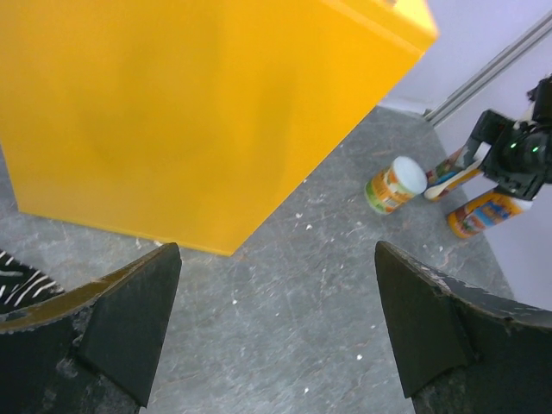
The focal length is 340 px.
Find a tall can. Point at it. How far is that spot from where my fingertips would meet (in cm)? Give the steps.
Where the fingertips would meet: at (275, 250), depth ~ 14.9 cm
Tall can: at (493, 207), depth ~ 65.0 cm
Forward = object depth - fingertip depth = 65.0 - 14.9 = 50.1 cm
Right of the fingertips ~ 41.7 cm
Down from the fingertips ~ -1.7 cm
Total distance = sqrt(forward**2 + right**2 + down**2) = sqrt(50.1**2 + 41.7**2 + (-1.7)**2) = 65.2 cm
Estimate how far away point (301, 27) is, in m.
0.183
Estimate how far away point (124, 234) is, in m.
0.396
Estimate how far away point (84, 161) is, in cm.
28.3
